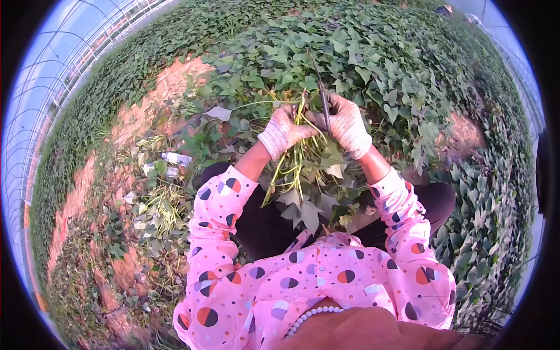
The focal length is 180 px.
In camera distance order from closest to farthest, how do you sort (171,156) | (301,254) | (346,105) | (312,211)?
(346,105) → (301,254) → (312,211) → (171,156)

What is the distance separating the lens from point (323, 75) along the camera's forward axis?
33.48 inches

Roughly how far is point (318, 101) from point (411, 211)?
29.3 cm

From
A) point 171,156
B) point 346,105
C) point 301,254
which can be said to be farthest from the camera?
point 171,156

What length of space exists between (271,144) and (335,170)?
147 millimetres

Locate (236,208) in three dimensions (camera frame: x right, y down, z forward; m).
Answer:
(-0.081, 0.072, 0.355)

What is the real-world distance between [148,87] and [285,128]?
2.05 m

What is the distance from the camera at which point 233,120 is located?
2.707 feet

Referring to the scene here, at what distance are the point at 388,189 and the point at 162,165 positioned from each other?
103.0cm

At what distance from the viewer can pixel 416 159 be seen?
2.329 ft

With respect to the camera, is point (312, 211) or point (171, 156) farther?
point (171, 156)

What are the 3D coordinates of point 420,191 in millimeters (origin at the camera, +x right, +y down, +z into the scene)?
(511, 64, 481)

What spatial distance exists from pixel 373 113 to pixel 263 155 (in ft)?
2.98

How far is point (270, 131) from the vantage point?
332 mm

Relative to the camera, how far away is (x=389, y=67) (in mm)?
718

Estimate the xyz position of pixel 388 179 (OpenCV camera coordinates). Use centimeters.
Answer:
(22.0, 1.3, 30.3)

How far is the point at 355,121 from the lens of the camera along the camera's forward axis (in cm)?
28.9

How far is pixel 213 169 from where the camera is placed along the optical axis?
41.5 cm

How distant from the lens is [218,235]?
12.76 inches

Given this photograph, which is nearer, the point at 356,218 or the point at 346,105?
the point at 346,105

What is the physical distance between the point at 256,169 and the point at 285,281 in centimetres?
21.8

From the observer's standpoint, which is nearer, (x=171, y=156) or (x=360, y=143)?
(x=360, y=143)

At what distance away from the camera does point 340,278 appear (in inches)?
10.11
